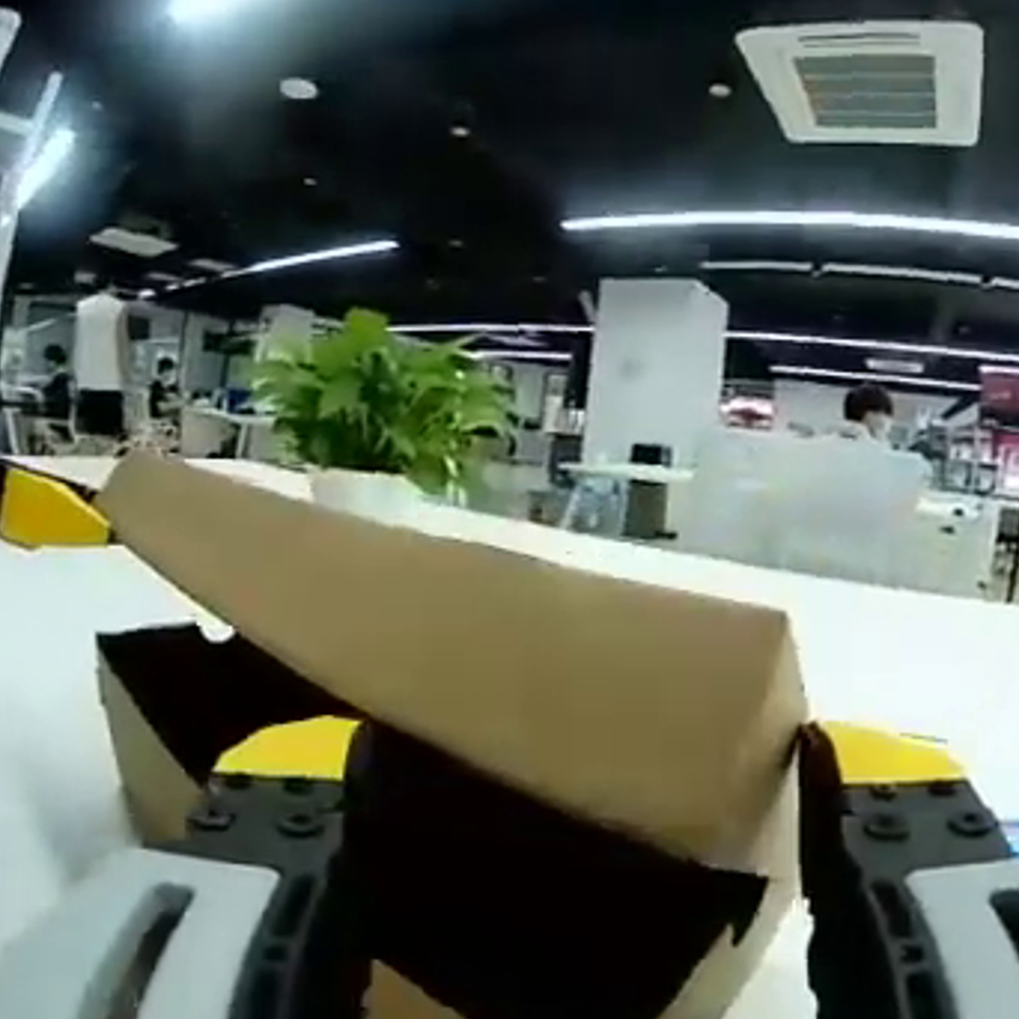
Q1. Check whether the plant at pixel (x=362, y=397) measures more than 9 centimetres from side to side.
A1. Yes

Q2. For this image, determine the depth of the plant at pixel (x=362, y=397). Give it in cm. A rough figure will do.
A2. Approximately 72 centimetres

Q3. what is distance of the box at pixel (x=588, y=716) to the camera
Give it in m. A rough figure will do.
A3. Approximately 0.06 metres

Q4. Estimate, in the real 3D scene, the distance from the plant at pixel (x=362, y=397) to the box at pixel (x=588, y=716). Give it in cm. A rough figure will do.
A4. Approximately 71 centimetres

